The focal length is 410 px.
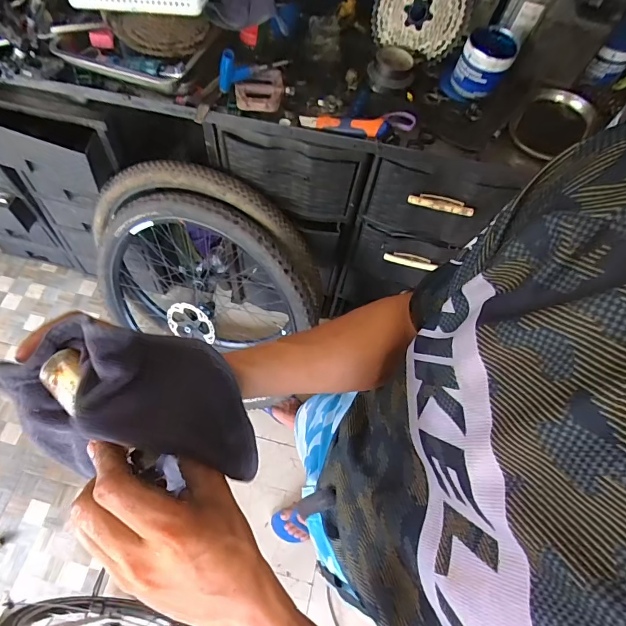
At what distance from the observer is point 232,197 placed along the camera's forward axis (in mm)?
985

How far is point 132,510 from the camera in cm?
21.3

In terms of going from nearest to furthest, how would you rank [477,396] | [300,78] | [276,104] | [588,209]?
[588,209], [477,396], [276,104], [300,78]

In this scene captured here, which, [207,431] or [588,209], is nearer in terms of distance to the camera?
[588,209]

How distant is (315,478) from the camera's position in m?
0.61

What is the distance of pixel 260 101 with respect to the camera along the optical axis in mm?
844

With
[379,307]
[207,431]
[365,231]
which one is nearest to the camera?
[207,431]

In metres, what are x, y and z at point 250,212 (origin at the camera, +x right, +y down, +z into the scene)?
(-0.156, -0.244, 1.000)

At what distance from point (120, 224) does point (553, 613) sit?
45.68 inches

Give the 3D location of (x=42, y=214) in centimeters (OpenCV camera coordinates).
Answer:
(-89.2, -32.2, 128.8)

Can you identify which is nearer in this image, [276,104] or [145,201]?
[276,104]

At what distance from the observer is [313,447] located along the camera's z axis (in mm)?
687

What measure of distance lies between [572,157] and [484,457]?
18.0 cm

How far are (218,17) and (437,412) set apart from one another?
3.018 feet

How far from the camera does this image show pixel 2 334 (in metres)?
1.45

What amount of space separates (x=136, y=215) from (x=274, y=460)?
34.79 inches

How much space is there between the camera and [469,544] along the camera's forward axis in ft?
0.80

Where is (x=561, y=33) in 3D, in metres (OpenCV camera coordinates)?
(0.478, -0.540, 0.856)

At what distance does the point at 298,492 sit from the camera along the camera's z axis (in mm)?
1315

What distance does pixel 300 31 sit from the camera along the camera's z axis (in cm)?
99.2

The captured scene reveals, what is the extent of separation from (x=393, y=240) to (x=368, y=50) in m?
0.43

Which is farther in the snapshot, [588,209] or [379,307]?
[379,307]

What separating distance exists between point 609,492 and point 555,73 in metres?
0.99
